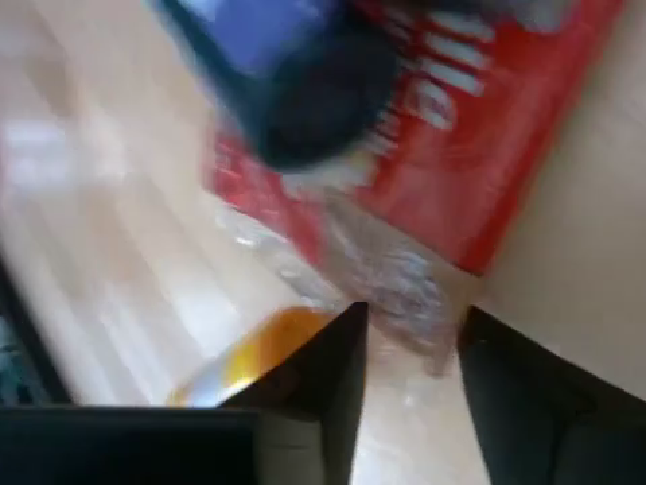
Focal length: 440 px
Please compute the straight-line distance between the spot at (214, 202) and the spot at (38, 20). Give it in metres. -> 0.189
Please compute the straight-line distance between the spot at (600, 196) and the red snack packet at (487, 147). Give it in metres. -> 0.025
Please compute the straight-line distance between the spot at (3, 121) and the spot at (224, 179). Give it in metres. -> 0.316
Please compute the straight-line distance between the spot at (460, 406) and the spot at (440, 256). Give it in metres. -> 0.047
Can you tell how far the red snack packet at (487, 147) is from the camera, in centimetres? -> 8.6
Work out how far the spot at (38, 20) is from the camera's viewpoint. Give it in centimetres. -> 27.2
